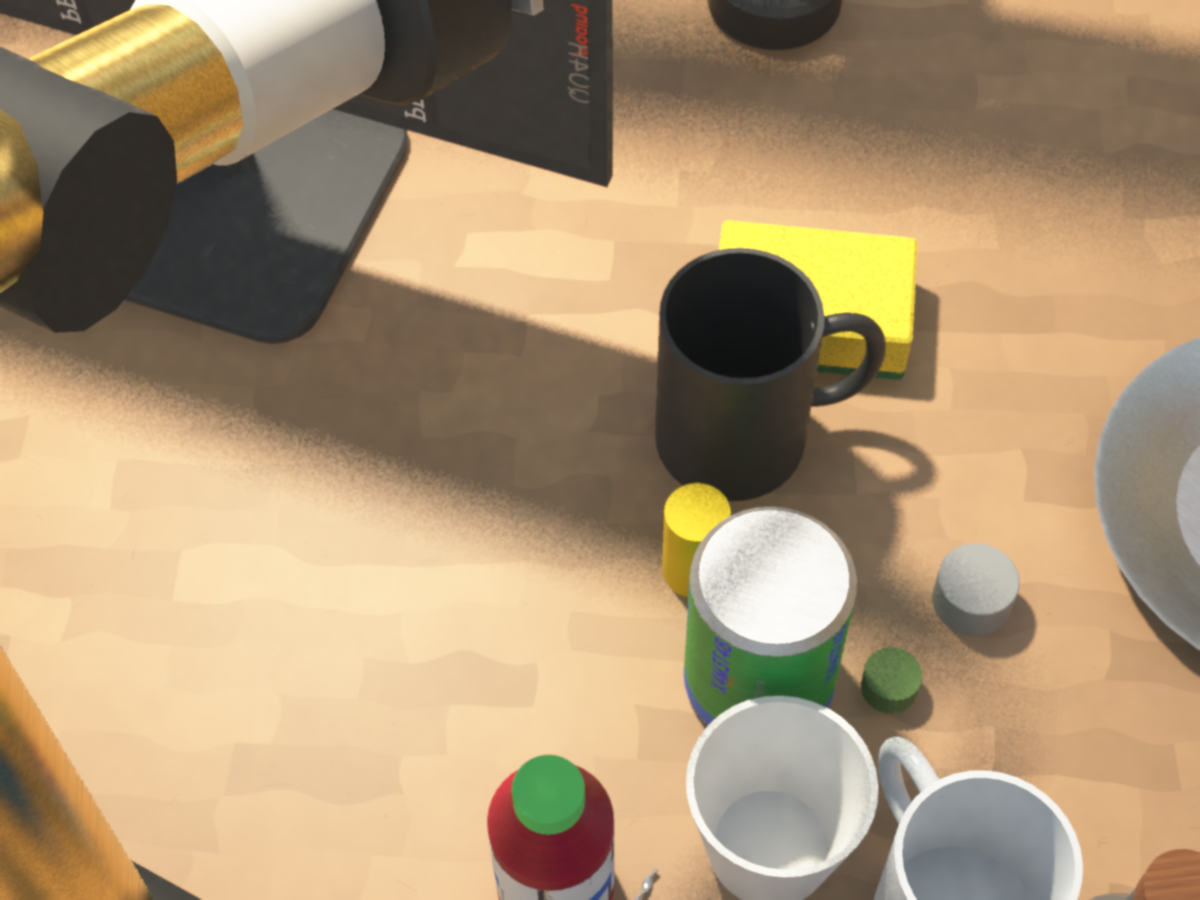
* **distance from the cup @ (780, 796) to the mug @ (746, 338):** 23.9 cm.
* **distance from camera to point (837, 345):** 105.1 cm.
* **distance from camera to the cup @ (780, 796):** 94.9 cm.
